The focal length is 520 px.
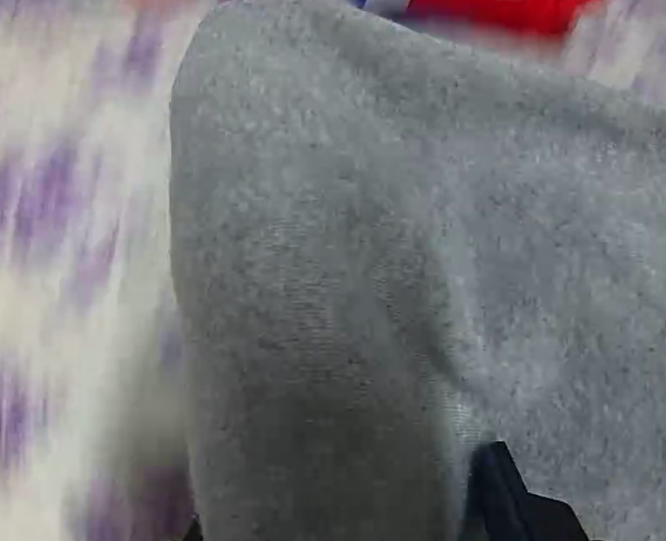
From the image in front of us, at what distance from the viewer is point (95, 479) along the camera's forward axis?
0.173 metres

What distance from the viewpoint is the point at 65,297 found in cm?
20.6

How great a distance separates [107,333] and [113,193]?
6.8 centimetres

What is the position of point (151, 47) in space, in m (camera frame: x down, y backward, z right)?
(-0.130, -0.267, -0.106)

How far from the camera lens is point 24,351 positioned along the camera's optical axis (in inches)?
7.55

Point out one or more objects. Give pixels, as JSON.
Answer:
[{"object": "grey fleece pants", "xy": [472, 285]}]

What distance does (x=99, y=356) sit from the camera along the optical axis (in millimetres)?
198

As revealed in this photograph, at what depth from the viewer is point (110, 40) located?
10.34 inches

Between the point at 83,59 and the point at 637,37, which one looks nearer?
the point at 83,59

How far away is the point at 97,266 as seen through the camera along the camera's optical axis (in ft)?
0.707

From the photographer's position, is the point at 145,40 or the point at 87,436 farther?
the point at 145,40

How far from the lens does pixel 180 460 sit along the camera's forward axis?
185mm

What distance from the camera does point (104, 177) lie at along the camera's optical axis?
0.231 m

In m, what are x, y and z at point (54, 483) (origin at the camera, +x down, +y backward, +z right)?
(0.079, -0.170, -0.112)

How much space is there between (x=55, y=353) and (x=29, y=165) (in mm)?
98

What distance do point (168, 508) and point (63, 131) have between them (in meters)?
0.188
